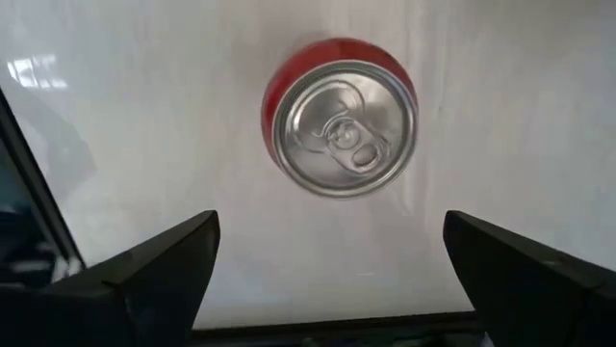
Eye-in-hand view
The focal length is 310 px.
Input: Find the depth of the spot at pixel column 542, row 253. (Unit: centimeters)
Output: About 7.5 cm.
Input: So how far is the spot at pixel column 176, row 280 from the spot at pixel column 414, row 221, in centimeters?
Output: About 24.5 cm.
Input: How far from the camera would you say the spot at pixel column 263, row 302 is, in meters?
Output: About 0.319 m.
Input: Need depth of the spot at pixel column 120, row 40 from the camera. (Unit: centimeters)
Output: About 21.5 cm.
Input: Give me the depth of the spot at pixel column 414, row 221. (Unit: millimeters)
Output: About 282 mm.
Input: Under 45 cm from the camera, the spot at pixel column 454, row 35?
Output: Yes.
